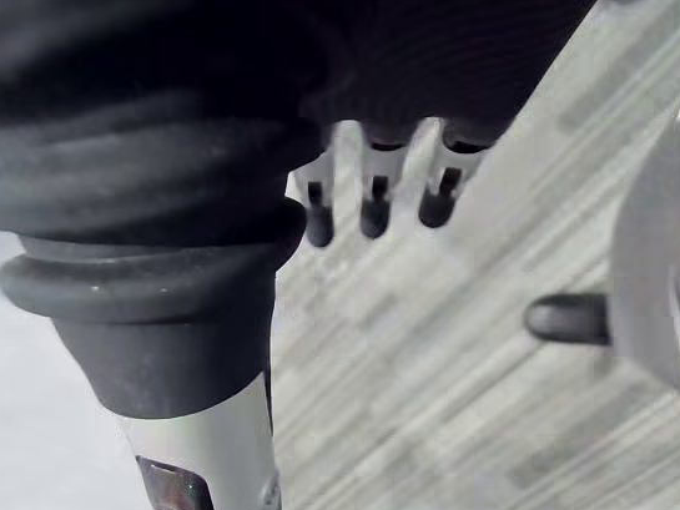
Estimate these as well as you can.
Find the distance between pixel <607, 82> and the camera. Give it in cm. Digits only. 51.9
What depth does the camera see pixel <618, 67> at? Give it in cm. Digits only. 51.4
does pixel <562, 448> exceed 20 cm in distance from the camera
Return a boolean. true
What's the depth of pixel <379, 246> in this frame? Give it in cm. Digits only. 65.2
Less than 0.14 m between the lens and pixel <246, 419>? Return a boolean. true
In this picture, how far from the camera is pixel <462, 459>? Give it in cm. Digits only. 56.8
